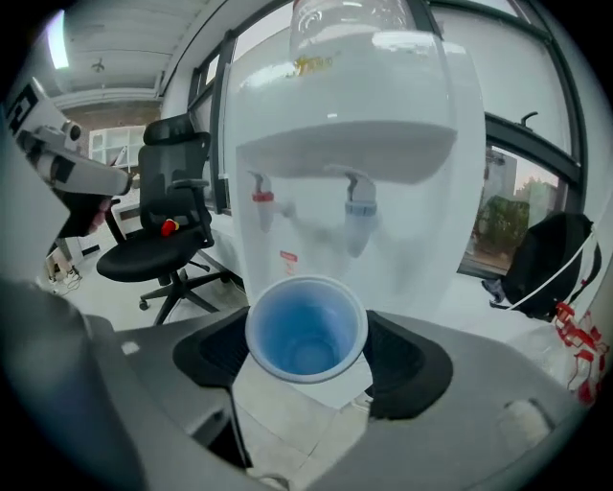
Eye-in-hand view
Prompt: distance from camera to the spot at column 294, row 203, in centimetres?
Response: Roughly 18.5 cm from the viewpoint.

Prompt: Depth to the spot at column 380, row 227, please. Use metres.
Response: Depth: 0.136 m.

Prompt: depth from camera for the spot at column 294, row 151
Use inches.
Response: It's roughly 5.9 in from the lens.

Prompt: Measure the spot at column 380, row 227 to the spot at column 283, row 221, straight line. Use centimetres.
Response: Just about 12.7 cm.

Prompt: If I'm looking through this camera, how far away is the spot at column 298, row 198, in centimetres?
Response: 18.0 cm from the camera.

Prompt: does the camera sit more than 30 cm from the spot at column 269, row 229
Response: no

